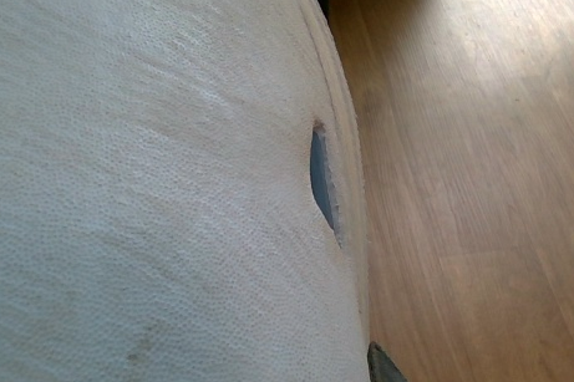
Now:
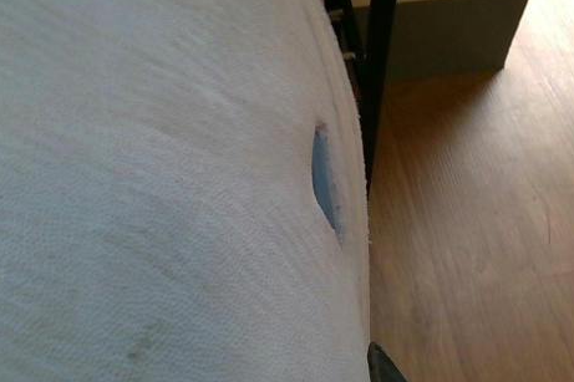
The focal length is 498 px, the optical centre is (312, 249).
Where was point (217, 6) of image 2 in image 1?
moved
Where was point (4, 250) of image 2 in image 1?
moved
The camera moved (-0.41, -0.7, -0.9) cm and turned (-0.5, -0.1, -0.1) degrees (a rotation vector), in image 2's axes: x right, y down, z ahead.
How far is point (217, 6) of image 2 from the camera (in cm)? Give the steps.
Same point in image 1: it moved, so can't triangulate
Depth ≈ 7.5 cm
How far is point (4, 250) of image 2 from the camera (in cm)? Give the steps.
Same point in image 1: it moved, so can't triangulate
Depth ≈ 5.7 cm
